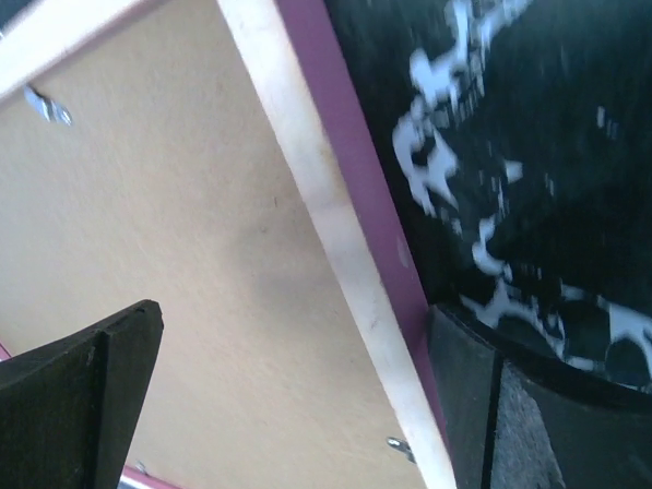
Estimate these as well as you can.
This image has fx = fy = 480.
Input: Work out how far the surface at x=31, y=182 is from the camera's viewpoint. Roughly is fine. Use a full sentence.
Output: The picture puts the surface at x=31, y=182 at a depth of 0.24 m.
Input: Estimate depth: the surface at x=537, y=420. Roughly is fine. Use a full sentence.
Output: From the lens, the surface at x=537, y=420 is about 0.08 m away.
Input: Pick the farther one: the surface at x=616, y=16 or the surface at x=399, y=78. Use a full sentence.
Output: Comparing the surface at x=616, y=16 with the surface at x=399, y=78, the object at greater depth is the surface at x=399, y=78.
Input: Compute the depth of the surface at x=250, y=84 in camera coordinates. Roughly is fine. Use a full sentence.
Output: Judging by eye, the surface at x=250, y=84 is 0.14 m from the camera.
